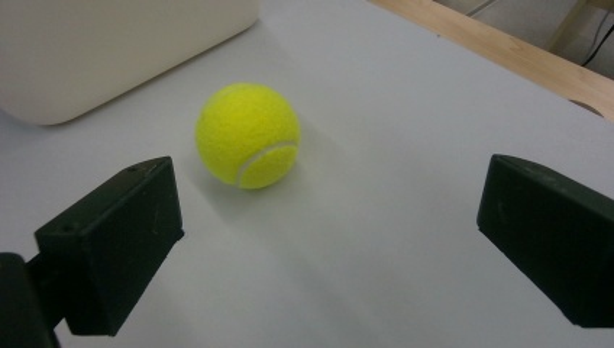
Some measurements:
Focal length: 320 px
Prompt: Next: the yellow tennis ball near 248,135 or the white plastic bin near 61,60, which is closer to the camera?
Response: yellow tennis ball

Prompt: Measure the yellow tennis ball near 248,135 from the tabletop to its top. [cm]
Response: 6.5

